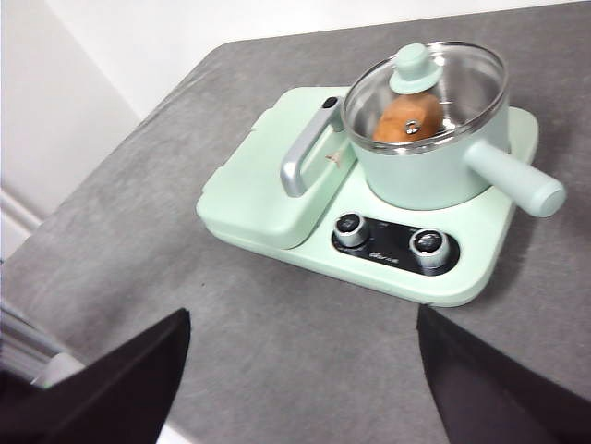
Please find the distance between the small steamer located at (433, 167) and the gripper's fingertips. 29.0 cm
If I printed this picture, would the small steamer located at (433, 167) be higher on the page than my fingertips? yes
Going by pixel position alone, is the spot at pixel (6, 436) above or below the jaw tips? below
